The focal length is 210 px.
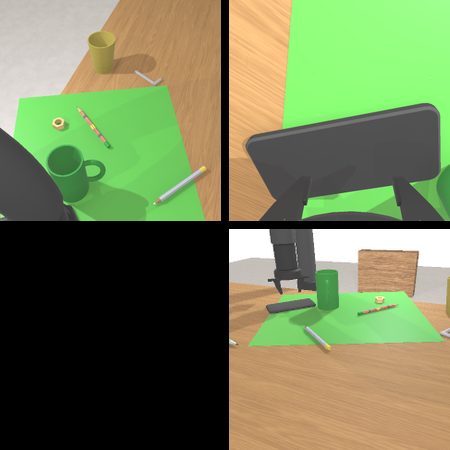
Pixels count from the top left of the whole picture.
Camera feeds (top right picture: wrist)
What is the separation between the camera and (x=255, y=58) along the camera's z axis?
0.13 metres

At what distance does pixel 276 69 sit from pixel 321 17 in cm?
4.4

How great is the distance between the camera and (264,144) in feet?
0.51

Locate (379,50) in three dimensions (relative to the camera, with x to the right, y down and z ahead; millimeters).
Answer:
(25, -37, 128)

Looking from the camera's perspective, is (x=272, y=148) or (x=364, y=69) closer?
(x=364, y=69)

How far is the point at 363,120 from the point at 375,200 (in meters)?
0.09

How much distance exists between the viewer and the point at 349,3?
11.6cm

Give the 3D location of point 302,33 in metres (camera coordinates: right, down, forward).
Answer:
(-0.022, -0.046, 0.125)

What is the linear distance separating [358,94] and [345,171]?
2.46 inches

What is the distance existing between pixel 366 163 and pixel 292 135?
0.06 m

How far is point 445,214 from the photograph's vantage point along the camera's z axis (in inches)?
7.75

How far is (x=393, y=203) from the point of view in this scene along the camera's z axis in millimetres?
192

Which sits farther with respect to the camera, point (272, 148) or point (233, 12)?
point (272, 148)

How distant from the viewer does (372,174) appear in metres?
0.17

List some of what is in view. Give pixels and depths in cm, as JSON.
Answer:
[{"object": "phone", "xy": [351, 151], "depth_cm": 15.5}]

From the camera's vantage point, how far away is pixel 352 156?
0.514ft

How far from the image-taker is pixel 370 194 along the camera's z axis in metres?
0.19
